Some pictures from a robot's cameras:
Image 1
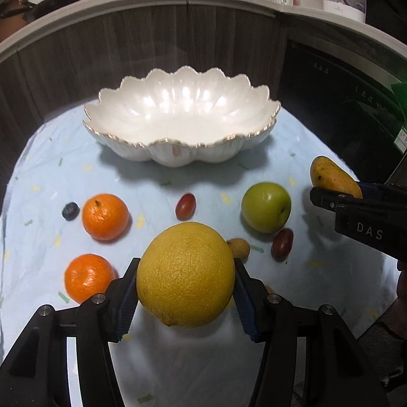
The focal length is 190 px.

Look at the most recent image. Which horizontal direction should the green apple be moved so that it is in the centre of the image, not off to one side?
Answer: left
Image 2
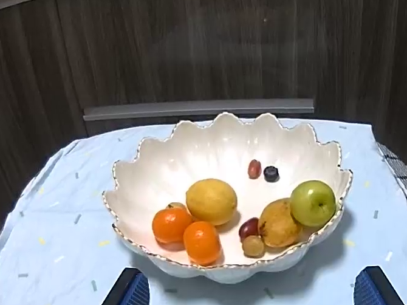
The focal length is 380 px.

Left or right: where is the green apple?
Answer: right
